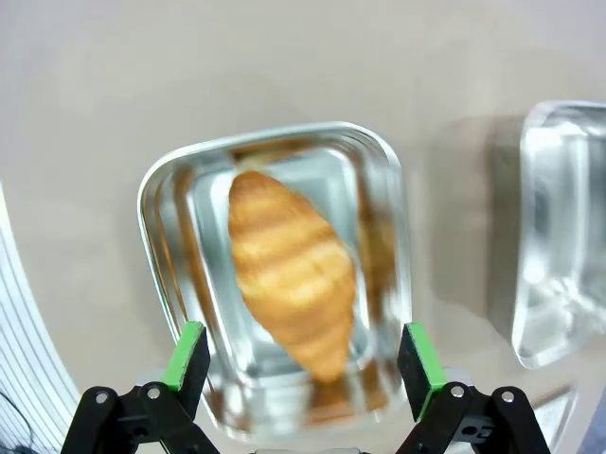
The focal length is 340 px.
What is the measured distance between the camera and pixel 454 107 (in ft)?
0.668

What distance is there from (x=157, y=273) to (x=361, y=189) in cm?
12.5

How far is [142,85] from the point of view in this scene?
0.188m

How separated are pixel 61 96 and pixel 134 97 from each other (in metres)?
0.063

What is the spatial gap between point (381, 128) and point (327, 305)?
0.113 m

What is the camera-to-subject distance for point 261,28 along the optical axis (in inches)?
7.25

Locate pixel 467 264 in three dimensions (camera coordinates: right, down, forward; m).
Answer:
(0.120, 0.023, 0.233)

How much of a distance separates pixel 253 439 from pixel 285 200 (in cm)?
15.3

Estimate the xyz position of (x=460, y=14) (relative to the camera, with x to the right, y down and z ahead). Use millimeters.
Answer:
(109, -152, 186)

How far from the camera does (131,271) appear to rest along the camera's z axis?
219 mm

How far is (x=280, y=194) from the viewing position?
187 millimetres

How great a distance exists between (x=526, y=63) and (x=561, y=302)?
20.5cm

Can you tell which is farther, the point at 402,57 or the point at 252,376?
the point at 252,376

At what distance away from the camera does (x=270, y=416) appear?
0.211 m

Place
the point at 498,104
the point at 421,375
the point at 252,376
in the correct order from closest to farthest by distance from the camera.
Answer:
1. the point at 421,375
2. the point at 498,104
3. the point at 252,376

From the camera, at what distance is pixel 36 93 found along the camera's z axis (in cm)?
18.0

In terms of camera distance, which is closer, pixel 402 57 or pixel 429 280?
pixel 402 57

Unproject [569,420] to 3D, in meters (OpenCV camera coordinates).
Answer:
(0.353, 0.249, 0.305)

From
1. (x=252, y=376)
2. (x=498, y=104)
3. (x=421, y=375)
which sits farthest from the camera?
(x=252, y=376)

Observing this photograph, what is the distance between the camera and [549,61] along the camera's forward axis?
0.644 feet

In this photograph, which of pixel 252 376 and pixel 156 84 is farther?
pixel 252 376

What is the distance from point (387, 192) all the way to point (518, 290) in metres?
0.111

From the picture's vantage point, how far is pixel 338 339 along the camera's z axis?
202mm
